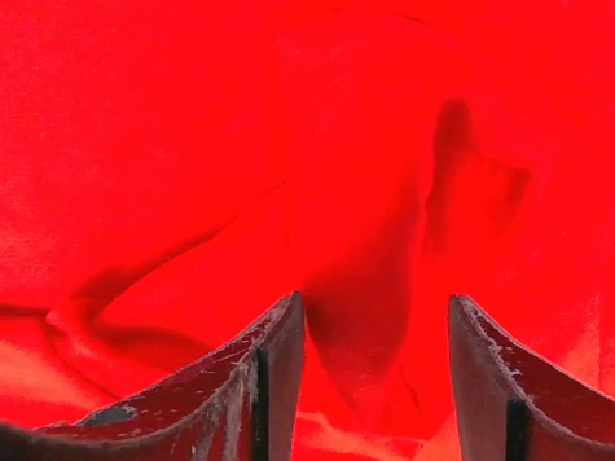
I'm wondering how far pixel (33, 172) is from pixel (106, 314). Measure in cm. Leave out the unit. 4.6
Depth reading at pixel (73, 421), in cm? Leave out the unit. 19.2
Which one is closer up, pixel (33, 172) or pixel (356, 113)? pixel (356, 113)
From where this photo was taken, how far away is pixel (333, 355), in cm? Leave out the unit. 16.8
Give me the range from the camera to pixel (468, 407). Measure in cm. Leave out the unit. 11.1
